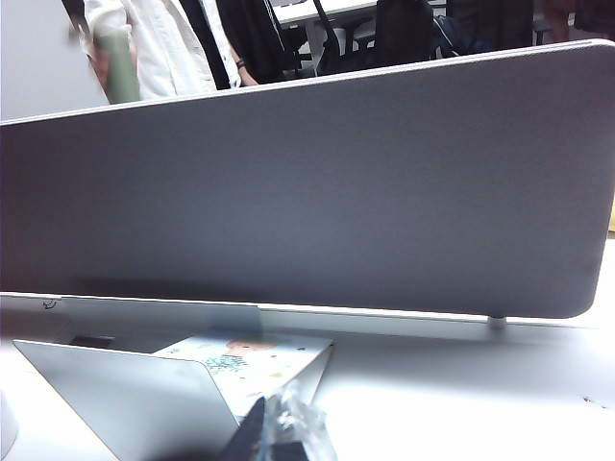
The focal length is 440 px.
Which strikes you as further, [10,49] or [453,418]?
[10,49]

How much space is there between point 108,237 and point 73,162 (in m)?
0.125

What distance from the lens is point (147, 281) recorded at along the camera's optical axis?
0.706 m

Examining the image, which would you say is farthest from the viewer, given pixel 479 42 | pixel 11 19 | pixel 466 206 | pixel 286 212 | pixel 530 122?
pixel 479 42

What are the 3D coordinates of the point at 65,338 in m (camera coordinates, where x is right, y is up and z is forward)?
(-0.417, -0.185, 0.741)

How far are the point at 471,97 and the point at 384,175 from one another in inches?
4.68

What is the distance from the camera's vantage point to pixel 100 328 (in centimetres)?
74.3

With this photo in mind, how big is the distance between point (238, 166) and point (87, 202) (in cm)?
26.1

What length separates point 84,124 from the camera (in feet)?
1.842

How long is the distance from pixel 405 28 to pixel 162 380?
1479 mm

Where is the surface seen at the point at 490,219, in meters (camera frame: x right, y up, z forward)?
(0.197, 0.011, 0.486)

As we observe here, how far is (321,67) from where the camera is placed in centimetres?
243.9

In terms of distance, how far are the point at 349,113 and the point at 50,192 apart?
470 mm

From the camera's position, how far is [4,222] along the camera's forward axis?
716 millimetres

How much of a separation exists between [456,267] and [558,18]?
238.3cm

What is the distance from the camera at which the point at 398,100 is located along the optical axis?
44.1 centimetres

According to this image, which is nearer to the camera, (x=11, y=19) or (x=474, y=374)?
(x=474, y=374)

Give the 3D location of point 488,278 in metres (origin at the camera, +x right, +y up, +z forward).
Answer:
(0.212, -0.059, 0.530)

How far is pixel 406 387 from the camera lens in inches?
20.88

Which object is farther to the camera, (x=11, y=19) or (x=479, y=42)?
(x=479, y=42)

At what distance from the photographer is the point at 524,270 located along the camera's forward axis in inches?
20.11

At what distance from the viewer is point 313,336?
2.060 ft

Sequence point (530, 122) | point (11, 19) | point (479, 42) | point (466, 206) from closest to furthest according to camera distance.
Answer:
1. point (530, 122)
2. point (466, 206)
3. point (11, 19)
4. point (479, 42)
